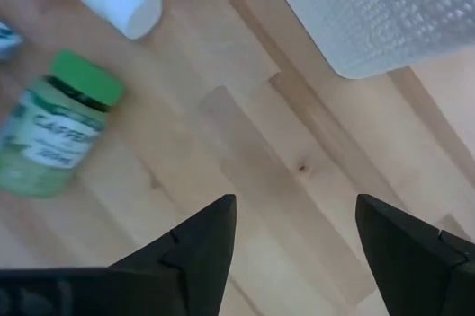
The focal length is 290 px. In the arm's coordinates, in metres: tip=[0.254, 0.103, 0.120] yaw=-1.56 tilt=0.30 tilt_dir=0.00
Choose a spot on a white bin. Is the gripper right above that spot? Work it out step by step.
White bin: at (421, 32)
Spot straight below the gripper: (289, 176)
Error right in the picture: about 0.044 m
Error up in the picture: about 0.068 m
Picture right, in the arm's axes = (cos(yaw), sin(yaw)) = (cos(-1.56), sin(-1.56)) = (0.011, -1.000)
Picture up, in the arm's axes = (-sin(yaw), cos(yaw)) = (1.000, 0.011)
Move = error right * picture right + error up * picture up = 0.044 * (0.011, -1.000) + 0.068 * (1.000, 0.011) = (0.068, -0.043) m
Target = tip + move = (0.254, 0.103) + (0.068, -0.043) = (0.322, 0.060) m
Length of the move = sqrt(0.068^2 + (-0.043)^2) = 0.080 m
Lined up (within 0.02 m)? 0.080 >= 0.02, so no
